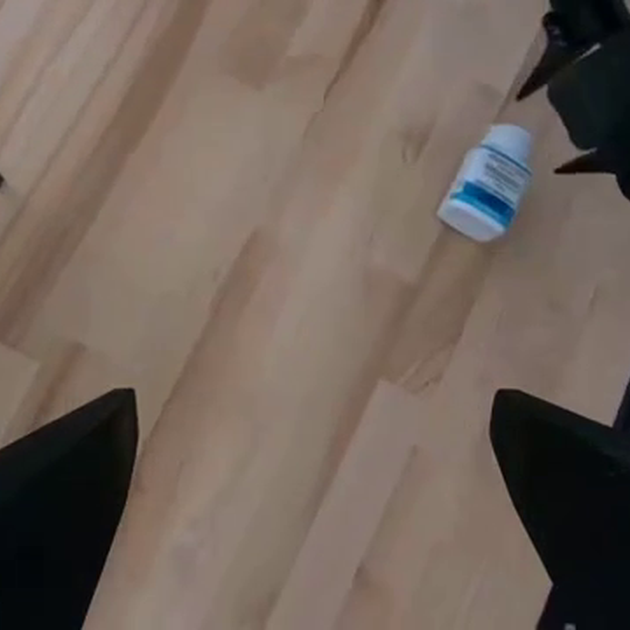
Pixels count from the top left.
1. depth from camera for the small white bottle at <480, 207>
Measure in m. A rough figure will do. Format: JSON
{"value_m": 0.42}
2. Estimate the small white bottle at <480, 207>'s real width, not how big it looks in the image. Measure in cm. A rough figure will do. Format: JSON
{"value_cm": 5}
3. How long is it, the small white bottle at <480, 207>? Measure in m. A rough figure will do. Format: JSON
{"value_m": 0.09}
